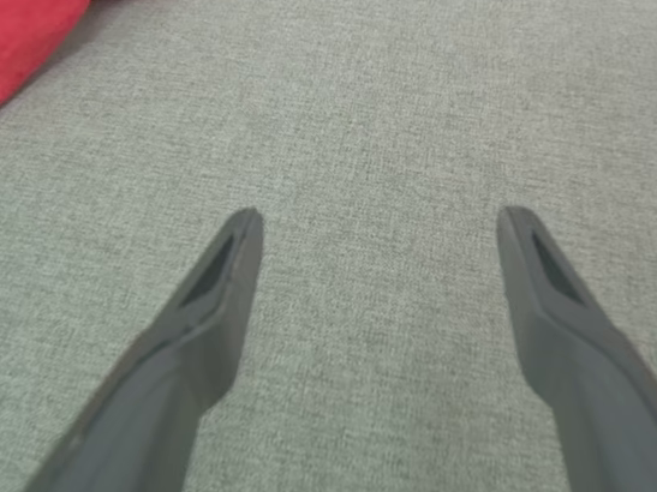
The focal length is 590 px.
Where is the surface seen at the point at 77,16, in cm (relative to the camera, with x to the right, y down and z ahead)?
(-9.7, -9.0, 22.7)

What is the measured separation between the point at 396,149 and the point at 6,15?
150 millimetres

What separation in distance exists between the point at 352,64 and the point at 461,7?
2.78 inches

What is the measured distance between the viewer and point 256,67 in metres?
0.23

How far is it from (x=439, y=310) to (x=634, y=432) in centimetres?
10.4

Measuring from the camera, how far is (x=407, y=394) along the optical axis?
0.16m

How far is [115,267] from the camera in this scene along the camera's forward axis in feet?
0.59

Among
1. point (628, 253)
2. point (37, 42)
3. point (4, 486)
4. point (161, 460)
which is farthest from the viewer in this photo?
point (37, 42)

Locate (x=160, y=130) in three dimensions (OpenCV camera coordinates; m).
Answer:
(-0.059, -0.041, 0.209)

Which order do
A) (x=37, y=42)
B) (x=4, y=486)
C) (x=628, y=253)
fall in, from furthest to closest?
(x=37, y=42) → (x=628, y=253) → (x=4, y=486)

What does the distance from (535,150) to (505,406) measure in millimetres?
94

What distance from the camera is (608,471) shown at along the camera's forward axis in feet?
0.21

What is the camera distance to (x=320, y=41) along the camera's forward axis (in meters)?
0.24

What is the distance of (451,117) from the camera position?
212 mm

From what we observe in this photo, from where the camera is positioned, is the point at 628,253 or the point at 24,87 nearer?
the point at 628,253

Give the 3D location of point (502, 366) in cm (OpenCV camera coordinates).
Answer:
(4.8, 3.3, 15.9)

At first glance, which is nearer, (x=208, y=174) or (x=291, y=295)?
(x=291, y=295)

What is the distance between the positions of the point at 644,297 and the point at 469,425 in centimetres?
6.8

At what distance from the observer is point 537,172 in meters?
0.20

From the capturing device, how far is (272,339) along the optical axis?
6.52 inches

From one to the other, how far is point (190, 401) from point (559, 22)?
0.25 metres

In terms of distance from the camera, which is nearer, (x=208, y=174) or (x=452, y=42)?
(x=208, y=174)

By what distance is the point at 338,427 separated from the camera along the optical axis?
0.502 feet
